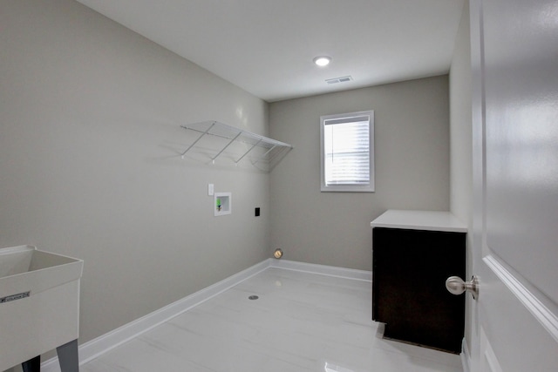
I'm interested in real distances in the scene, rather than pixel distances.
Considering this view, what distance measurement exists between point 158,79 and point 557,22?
2572mm

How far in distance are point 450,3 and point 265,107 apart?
98.2 inches

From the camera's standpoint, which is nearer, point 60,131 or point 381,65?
point 60,131

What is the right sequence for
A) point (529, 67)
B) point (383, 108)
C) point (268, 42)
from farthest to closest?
point (383, 108)
point (268, 42)
point (529, 67)

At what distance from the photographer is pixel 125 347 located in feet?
6.62

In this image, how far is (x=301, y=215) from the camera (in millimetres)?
3820

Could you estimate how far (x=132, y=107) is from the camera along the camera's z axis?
2.18 metres

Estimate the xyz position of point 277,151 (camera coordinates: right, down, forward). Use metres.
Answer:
(-0.02, -0.50, 3.99)

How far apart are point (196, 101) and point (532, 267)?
2.82 metres

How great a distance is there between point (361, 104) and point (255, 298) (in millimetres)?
2557

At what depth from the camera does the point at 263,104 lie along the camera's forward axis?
3.94 metres

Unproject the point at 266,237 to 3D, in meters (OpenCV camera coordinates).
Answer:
(-0.18, 0.73, 3.96)

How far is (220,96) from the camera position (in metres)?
3.09

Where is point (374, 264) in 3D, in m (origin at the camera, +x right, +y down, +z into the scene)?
(0.72, 0.59, 2.10)

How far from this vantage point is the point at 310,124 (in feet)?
12.3

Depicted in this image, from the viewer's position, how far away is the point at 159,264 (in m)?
2.40

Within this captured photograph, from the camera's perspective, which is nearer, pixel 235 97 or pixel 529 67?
pixel 529 67

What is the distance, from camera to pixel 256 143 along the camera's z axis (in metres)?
3.61

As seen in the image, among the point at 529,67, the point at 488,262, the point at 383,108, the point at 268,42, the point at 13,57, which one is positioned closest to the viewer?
the point at 529,67

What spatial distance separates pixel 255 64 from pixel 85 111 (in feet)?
5.11

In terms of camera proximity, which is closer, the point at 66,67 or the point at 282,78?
the point at 66,67

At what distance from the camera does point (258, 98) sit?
3.81 m

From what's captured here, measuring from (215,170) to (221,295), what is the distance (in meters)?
1.33
